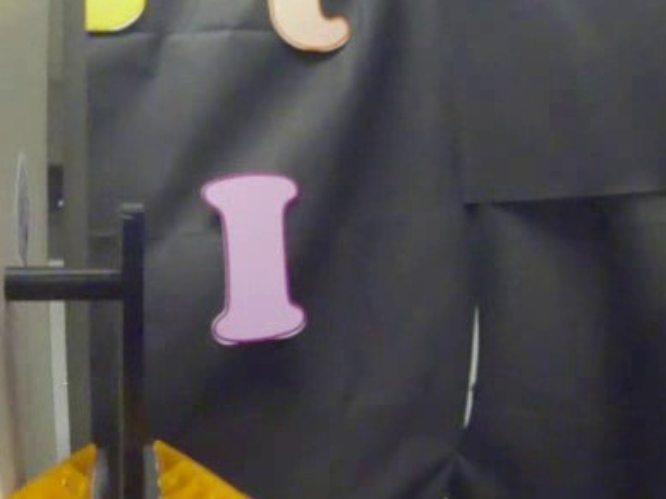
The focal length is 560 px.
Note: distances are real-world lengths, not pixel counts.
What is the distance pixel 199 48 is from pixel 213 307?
0.506 meters

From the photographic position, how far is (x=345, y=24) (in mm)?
982

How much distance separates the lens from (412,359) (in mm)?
1060

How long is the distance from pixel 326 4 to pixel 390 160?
1.168 ft

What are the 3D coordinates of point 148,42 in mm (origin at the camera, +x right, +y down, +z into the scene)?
(-295, -413, 854)

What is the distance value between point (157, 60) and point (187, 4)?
0.142 metres

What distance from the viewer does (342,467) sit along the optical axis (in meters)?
1.031

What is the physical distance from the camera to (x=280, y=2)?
929 millimetres

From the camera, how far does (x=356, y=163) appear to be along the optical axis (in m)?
0.999

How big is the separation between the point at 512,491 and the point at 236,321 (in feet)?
2.365

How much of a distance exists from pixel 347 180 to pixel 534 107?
38.4cm

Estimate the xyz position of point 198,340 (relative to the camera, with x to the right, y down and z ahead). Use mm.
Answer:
(-218, 172, 882)

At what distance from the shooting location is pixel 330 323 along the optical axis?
3.220ft

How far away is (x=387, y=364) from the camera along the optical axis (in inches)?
40.87

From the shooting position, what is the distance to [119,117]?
0.841m

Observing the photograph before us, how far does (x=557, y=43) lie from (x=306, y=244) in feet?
2.002

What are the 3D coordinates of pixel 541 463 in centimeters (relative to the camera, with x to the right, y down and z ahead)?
(45.2, 45.1, 96.1)

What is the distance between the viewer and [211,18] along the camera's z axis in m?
0.886
